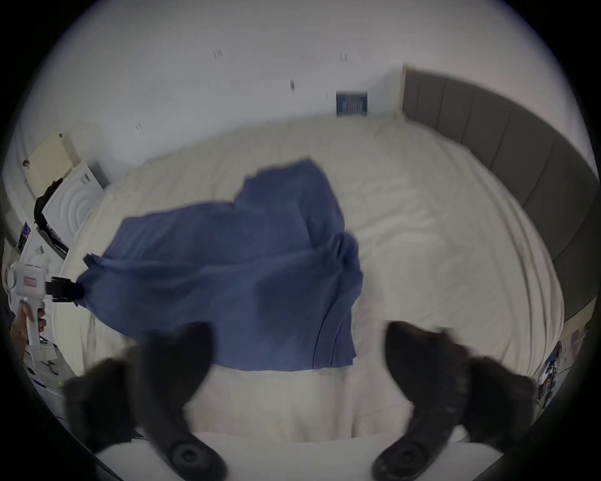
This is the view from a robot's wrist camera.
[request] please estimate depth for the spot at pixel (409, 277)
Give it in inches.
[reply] 8.5 inches
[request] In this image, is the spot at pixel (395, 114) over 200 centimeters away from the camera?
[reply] nope
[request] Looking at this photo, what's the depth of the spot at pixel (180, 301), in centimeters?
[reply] 21.6 centimeters
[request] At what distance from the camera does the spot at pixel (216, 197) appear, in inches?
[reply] 14.3 inches
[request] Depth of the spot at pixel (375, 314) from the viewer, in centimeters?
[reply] 19.5 centimeters
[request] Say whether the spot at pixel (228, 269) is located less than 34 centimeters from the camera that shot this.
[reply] yep
